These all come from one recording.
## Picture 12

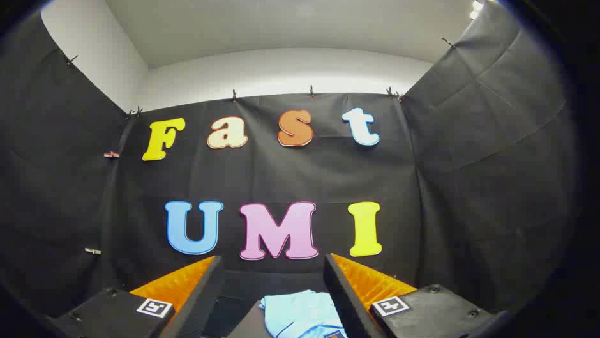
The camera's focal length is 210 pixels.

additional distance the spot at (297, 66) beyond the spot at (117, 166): 90.4 cm
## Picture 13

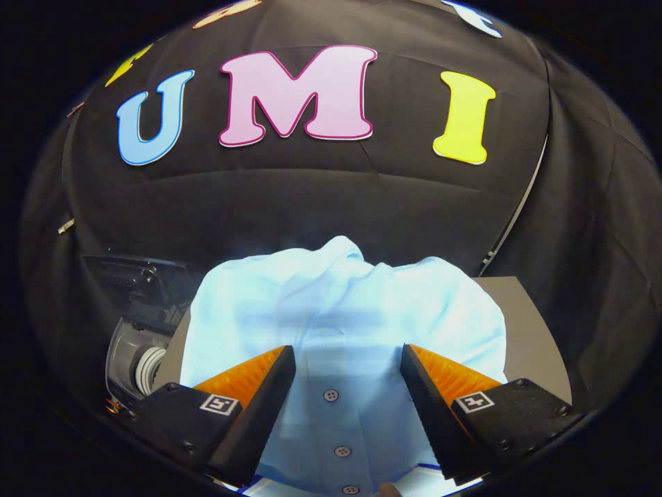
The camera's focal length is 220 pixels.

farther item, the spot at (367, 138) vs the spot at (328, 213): the spot at (328, 213)
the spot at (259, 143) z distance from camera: 41.7 cm
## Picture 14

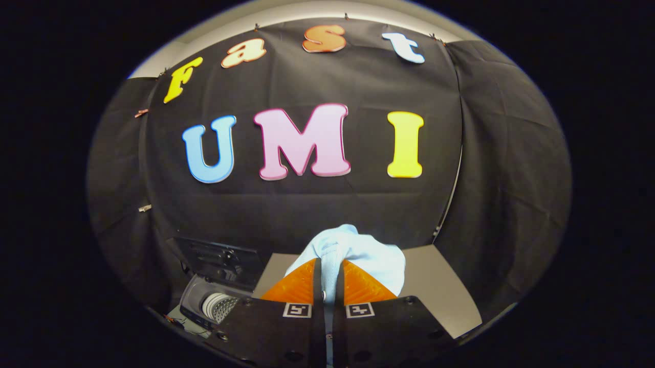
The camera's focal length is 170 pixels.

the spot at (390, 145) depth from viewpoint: 56.2 cm
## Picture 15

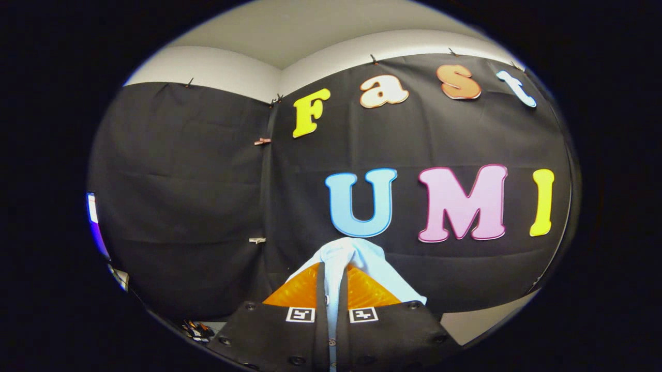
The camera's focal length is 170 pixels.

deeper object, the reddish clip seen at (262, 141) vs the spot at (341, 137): the reddish clip seen at (262, 141)
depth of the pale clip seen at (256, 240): 88.5 cm
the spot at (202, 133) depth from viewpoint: 66.1 cm
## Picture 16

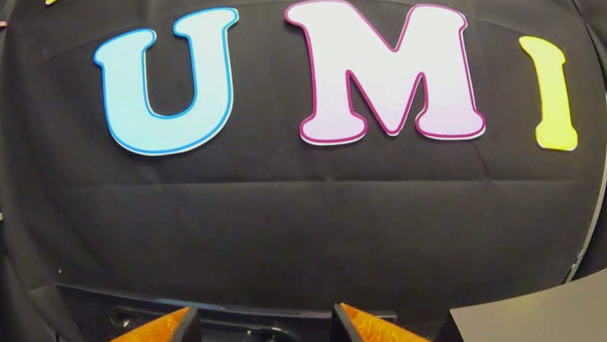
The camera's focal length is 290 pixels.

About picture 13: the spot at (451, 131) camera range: 37.8 cm
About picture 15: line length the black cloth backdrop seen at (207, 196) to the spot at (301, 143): 62.6 cm
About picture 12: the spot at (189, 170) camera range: 96.2 cm
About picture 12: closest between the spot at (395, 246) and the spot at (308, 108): the spot at (395, 246)
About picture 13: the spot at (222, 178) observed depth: 46.4 cm
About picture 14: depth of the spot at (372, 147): 56.3 cm
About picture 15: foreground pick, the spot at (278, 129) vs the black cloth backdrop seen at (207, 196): the black cloth backdrop seen at (207, 196)
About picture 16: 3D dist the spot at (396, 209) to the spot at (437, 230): 10.2 cm
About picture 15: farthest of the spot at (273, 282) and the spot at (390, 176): the spot at (273, 282)
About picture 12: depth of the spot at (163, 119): 109.8 cm
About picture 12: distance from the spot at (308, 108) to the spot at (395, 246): 96.6 cm
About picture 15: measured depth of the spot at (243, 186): 87.8 cm
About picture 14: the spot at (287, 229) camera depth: 63.6 cm
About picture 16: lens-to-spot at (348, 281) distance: 51.1 cm
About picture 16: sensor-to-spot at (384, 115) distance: 47.6 cm
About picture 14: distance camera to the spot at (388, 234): 66.6 cm
